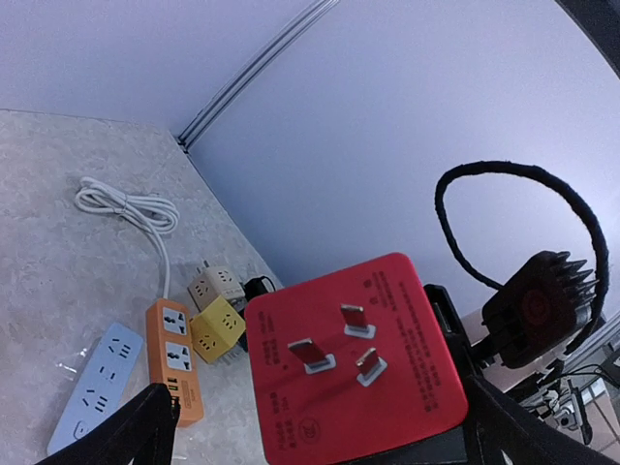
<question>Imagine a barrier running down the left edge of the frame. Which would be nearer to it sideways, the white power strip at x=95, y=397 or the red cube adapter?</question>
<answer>The white power strip.</answer>
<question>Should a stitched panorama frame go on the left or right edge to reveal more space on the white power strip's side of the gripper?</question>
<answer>Left.</answer>
